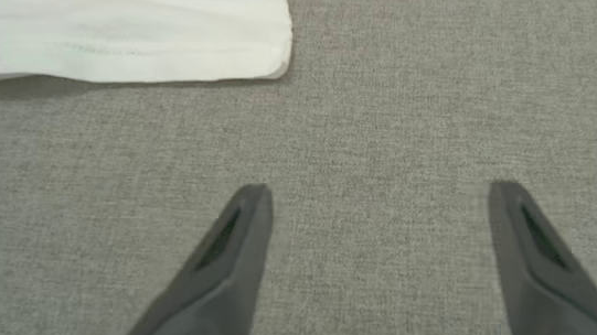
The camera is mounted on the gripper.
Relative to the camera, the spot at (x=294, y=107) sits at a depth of 200 mm.
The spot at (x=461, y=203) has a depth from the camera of 172 mm.
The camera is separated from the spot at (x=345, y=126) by 193 mm.
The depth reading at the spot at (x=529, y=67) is 200 mm.
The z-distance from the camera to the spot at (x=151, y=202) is 185 mm.
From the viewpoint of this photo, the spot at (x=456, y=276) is 160 mm away.
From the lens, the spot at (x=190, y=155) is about 193 mm away.
